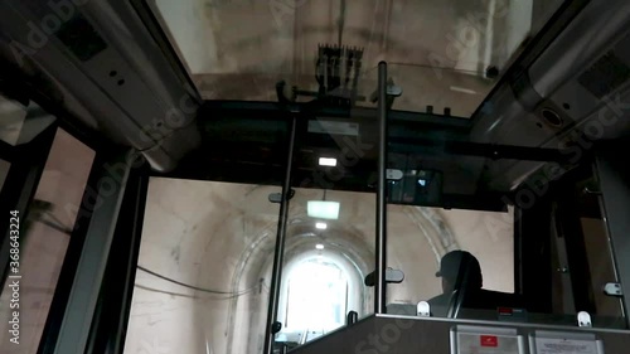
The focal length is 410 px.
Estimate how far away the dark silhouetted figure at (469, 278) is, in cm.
156.6
